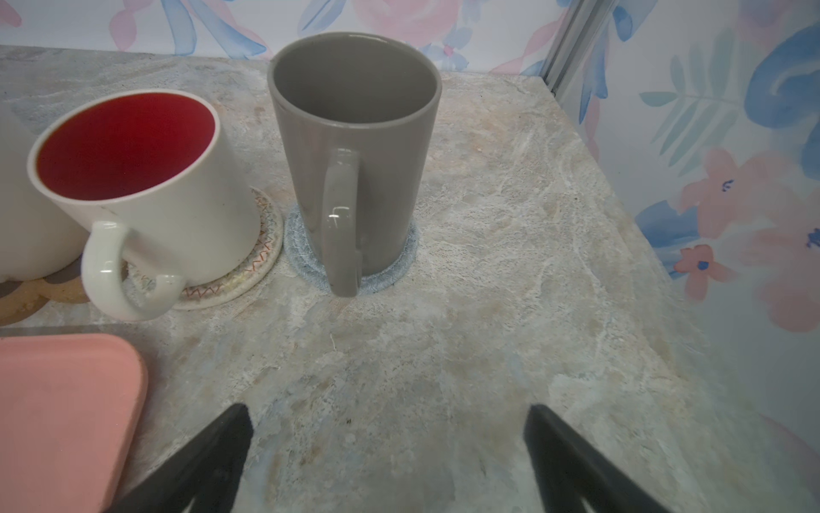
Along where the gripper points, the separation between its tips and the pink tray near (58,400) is 1.8 in.
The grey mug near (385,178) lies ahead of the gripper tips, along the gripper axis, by 3.1 in.
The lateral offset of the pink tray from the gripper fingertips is 7.3 in to the left.
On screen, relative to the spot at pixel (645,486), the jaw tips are higher.
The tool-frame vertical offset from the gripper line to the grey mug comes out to 2.3 in up.
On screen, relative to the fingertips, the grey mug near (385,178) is higher.
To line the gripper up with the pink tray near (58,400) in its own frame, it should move 7.3 in to the left and 2.0 in down.
